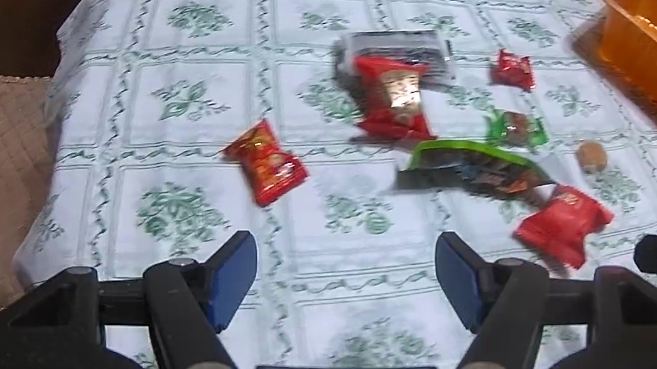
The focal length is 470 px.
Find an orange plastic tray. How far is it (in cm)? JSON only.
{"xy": [640, 34], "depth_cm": 36.1}
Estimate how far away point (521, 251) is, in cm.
26.9
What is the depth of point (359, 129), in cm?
31.3
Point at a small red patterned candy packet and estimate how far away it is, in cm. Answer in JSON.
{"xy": [273, 169], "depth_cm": 26.8}
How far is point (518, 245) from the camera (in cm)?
27.1
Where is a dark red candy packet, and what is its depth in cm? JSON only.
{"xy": [559, 229], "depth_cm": 26.1}
